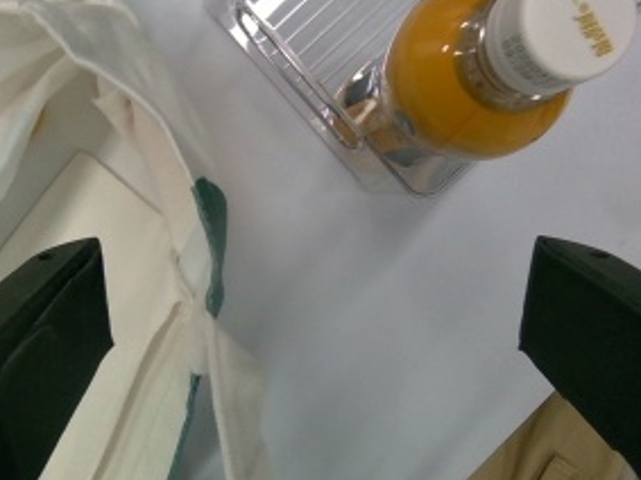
(1) Give me the depth of the point at (483,374). I need it in mm. Digits only.
Solution: 312
(2) The point at (438,467) and the point at (171,365): which is further from the camera?
Solution: point at (438,467)
(3) The point at (300,107) from the point at (483,374), distance? I need it in mm. Digits only.
Solution: 195
(4) how far away is the point at (257,168) from the point at (171,365)
I need it in mm. Digits only.
Solution: 127
